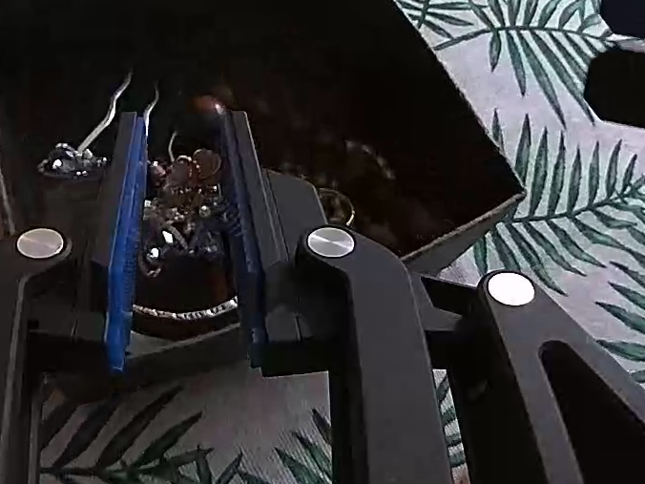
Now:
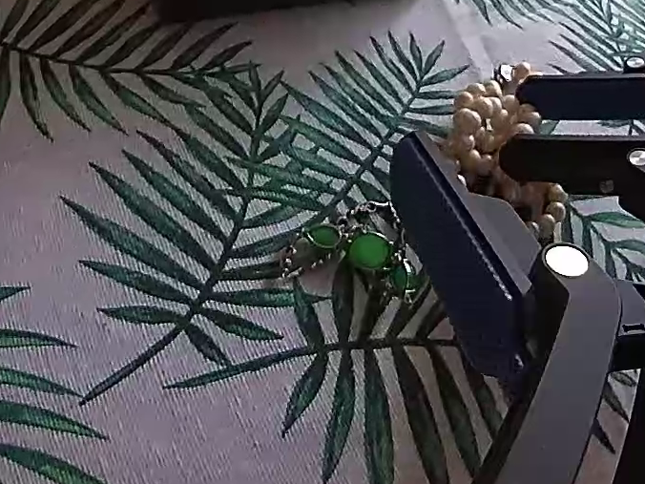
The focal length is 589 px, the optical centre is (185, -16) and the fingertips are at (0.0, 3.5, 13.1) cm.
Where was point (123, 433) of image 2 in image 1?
out of view
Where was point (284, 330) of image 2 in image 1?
out of view
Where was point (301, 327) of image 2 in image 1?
out of view
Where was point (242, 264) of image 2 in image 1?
out of view
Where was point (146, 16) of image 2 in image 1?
[57, 393]
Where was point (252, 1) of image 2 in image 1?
[195, 365]
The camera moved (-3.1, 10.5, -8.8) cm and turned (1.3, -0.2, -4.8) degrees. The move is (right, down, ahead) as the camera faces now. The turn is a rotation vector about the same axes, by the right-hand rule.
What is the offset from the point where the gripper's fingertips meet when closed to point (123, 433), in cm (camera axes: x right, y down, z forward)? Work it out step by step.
In image 1: out of view, so can't triangulate
Estimated depth ≈ 11.4 cm
Right of the camera ≈ -1.5 cm
Down from the camera ≈ 11.1 cm
Offset = (right, down, depth) − fingertips = (-1.5, 11.1, 11.4) − (0.0, 3.5, 13.1) = (-1.5, 7.6, -1.7) cm
Between the fingers? no
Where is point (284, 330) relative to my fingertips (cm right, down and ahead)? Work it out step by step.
In image 1: out of view, so can't triangulate
Estimated depth ≈ 14.0 cm
Right of the camera ≈ 2.7 cm
Down from the camera ≈ 9.5 cm
Offset = (right, down, depth) − fingertips = (2.7, 9.5, 14.0) − (0.0, 3.5, 13.1) = (2.7, 6.0, 0.9) cm
Between the fingers? no
